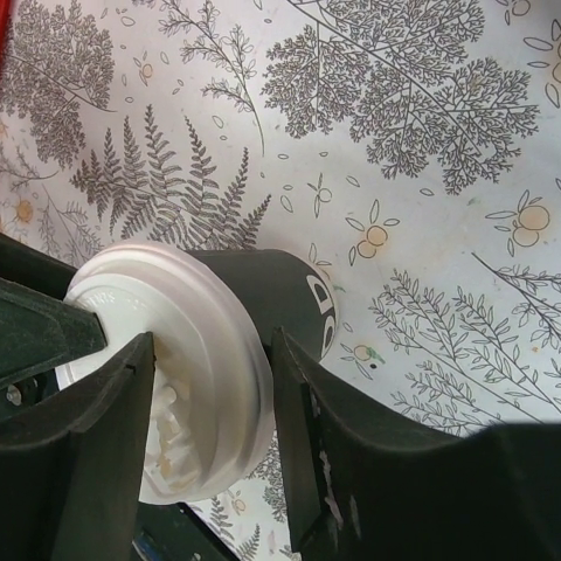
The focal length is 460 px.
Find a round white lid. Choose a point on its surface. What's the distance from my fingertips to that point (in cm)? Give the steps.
Where the fingertips would meet: pixel (213, 344), depth ~ 14.9 cm
Round white lid: pixel (213, 414), depth ~ 13.8 cm
Ahead = object depth - fingertip depth = 13.8 - 14.9 = -1.1 cm
Right of the fingertips ~ 0.0 cm
Down from the fingertips ~ 2.0 cm
Straight-line distance = sqrt(ahead**2 + right**2 + down**2) = sqrt((-1.1)**2 + 0.0**2 + 2.0**2) = 2.3 cm
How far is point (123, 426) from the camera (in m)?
0.094
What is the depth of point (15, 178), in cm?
36.0
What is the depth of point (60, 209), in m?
0.336
